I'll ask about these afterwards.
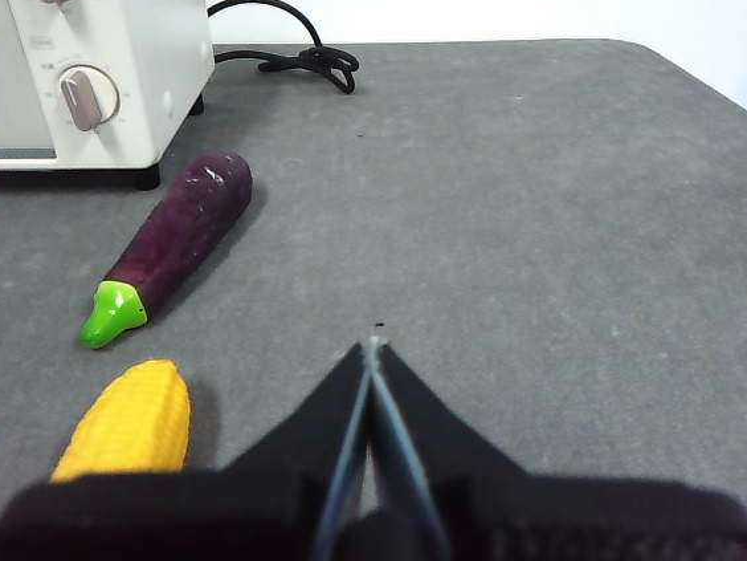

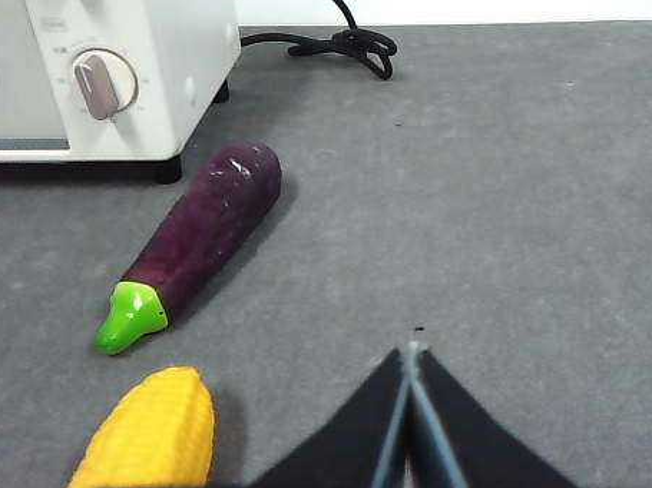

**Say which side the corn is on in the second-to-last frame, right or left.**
Left

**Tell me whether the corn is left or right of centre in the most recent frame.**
Left

